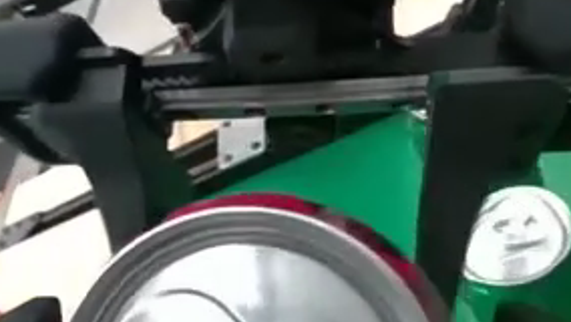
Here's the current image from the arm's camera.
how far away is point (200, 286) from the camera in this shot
8.9 cm.
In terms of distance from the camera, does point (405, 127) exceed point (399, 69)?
Yep.
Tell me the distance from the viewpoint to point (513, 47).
14.7 cm.
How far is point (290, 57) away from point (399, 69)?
2.7 cm.
